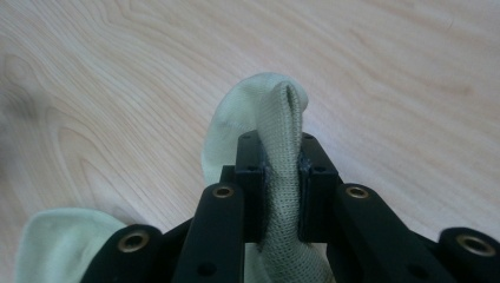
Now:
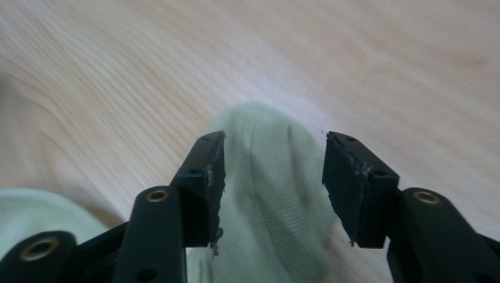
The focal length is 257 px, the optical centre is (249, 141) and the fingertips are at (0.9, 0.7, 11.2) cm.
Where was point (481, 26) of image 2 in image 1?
[464, 60]
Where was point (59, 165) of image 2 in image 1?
[99, 187]
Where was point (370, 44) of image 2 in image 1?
[368, 75]
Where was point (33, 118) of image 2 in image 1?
[76, 146]
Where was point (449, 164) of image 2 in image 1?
[441, 182]
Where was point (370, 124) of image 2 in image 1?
[371, 147]
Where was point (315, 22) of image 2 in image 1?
[319, 57]
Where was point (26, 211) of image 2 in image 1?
[75, 228]
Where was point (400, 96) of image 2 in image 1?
[396, 122]
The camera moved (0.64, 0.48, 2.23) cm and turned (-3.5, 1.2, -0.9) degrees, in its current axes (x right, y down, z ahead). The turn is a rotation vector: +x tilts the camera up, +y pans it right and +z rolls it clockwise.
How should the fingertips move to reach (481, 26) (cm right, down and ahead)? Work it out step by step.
Same point in image 1: (464, 60)
Lens distortion: small
With the camera's turn undone = (464, 60) rotated by (3.5, -1.2, 0.9) degrees = (461, 47)
Parallax in y = 47 - 26 = 21 px
Pixels from centre = 47 - 141 = -94 px
Depth = (focal length * move down - pixels from centre * move ahead) / parallax = (257 * 0.48 - (-94) * 2.23) / 21 = (123.36 - (-209.62)) / 21 = 332.98 / 21 = 15.9 cm
Right of the camera = (x - centre x) * depth / focal length = (481 - 249) * 15.9 / 257 = 14.4 cm
Down from the camera = (y - centre y) * depth / focal length = (26 - 141) * 15.9 / 257 = -7.1 cm
From the fingertips = (right, down, depth) - fingertips = (14.4, -7.1, 15.9) - (0.9, 0.7, 11.2) = (13.5, -7.8, 4.7) cm
Is that point where the fingertips would close? no
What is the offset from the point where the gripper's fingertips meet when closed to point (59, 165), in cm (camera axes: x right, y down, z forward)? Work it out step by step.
Same point in image 1: (99, 187)
Lens distortion: small
With the camera's turn undone = (99, 187) rotated by (3.5, -1.2, 0.9) degrees = (92, 169)
Parallax in x = 92 - 59 = 33 px
Pixels from centre = 92 - 249 = -157 px
Depth = (focal length * move right - pixels from centre * move ahead) / parallax = (257 * 0.64 - (-157) * 2.23) / 33 = (164.48 - (-350.11)) / 33 = 514.59 / 33 = 15.6 cm
Right of the camera: about -11.7 cm
Down from the camera: about 1.5 cm
From the fingertips = (right, down, depth) - fingertips = (-11.7, 1.5, 15.6) - (0.9, 0.7, 11.2) = (-12.6, 0.8, 4.4) cm
Is that point where the fingertips would close? no
